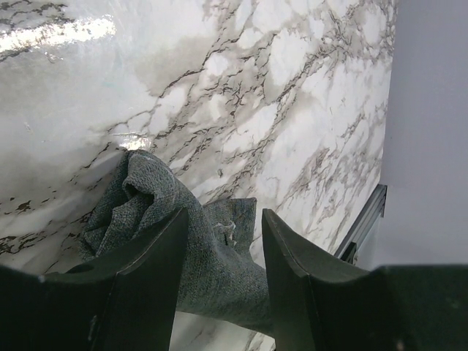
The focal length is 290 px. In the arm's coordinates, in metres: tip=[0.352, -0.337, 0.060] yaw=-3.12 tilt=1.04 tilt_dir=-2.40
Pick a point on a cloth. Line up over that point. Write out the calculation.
Cloth: at (223, 284)
Where the gripper would land: (195, 206)
Offset right in the picture ≈ 0.009 m
Offset up in the picture ≈ -0.052 m
Picture right, in the arm's axes = (cos(yaw), sin(yaw)) = (cos(-3.12), sin(-3.12)) = (-1.000, -0.022)
Picture up, in the arm's axes = (-sin(yaw), cos(yaw)) = (0.022, -1.000)
Move = offset right × picture right + offset up × picture up = 0.009 × (-1.000, -0.022) + (-0.052) × (0.022, -1.000) = (-0.010, 0.052) m
New position = tip + move = (0.352, -0.337) + (-0.010, 0.052) = (0.342, -0.285) m
Length of the move = √((-0.010)² + 0.052²) = 0.053 m
Already lined up (within 0.02 m)? 0.053 ≥ 0.02, so no
